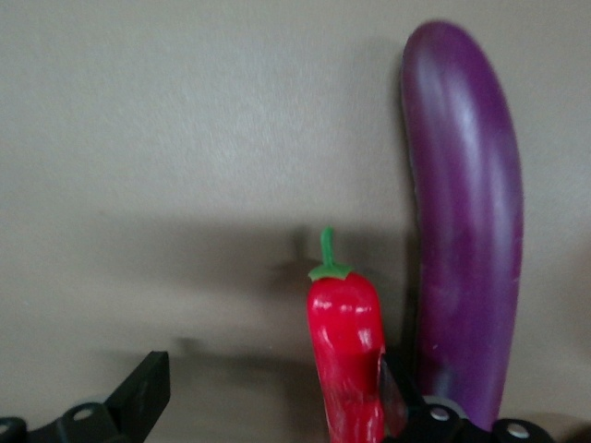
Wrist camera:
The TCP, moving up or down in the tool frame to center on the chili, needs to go 1 centimeter up.
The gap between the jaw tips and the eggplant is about 10 centimeters.
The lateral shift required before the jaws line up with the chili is 3 centimeters right.
